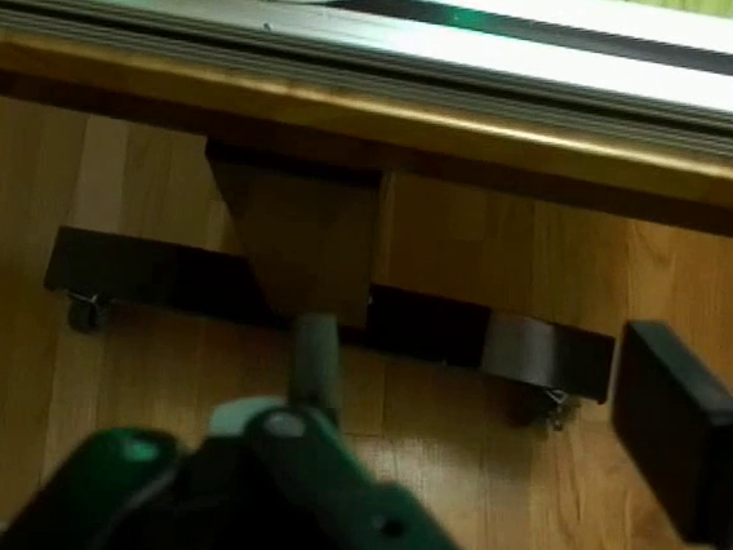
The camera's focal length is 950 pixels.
Figure out whether the spot at (165, 298) or the spot at (216, 236) is nearer the camera. Answer in JSON.
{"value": "spot at (165, 298)"}
Can you estimate how far the spot at (210, 191) is from the spot at (160, 323) in metres? Roughly is fine. Answer in JSON.
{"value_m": 0.18}
What is the distance between the camera and the spot at (358, 400) in metres? Roughly is fine. Answer in JSON.
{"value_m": 1.14}
